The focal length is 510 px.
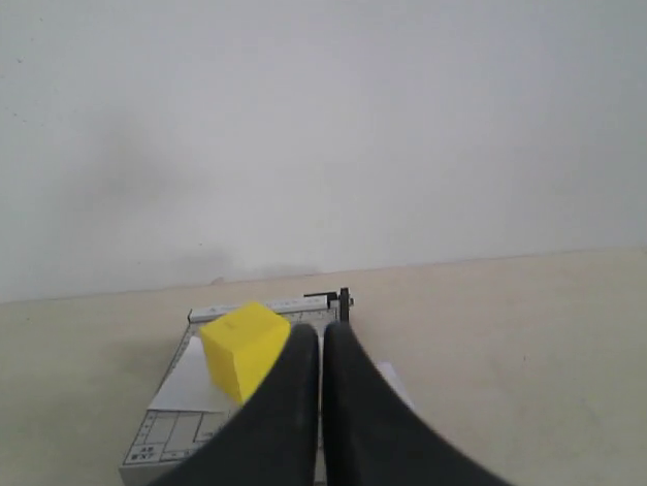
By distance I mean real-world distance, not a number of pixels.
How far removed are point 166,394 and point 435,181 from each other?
16.68 inches

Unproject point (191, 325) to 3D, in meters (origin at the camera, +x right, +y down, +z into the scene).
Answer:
(-0.154, 0.096, 0.598)

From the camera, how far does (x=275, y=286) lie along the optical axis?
738 millimetres

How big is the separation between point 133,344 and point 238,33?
1.326 feet

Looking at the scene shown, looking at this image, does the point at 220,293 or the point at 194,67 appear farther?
the point at 220,293

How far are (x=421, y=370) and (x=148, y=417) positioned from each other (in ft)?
0.87

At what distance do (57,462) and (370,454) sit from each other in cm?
51.2

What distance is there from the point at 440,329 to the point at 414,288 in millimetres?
102

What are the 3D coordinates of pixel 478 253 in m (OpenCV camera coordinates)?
(0.222, 0.015, 0.734)

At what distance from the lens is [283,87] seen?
0.63m

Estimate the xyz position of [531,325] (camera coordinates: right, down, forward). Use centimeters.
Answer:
(23.3, 9.2, 57.7)

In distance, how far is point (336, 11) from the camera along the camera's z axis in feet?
1.93

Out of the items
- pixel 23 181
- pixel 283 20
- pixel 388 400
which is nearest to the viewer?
pixel 388 400

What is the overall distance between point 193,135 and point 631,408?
22.17 inches

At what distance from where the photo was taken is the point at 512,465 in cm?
41.1

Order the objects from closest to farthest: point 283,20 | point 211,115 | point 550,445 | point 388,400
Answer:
point 388,400, point 550,445, point 283,20, point 211,115

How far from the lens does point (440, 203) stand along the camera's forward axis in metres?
0.70

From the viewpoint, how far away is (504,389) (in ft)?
1.60

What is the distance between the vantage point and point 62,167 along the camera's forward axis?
694 millimetres

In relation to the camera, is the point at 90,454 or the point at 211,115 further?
the point at 211,115

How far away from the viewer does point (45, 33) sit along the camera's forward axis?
61.3 centimetres

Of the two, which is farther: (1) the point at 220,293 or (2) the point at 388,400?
(1) the point at 220,293

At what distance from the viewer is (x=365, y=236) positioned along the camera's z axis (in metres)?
0.73
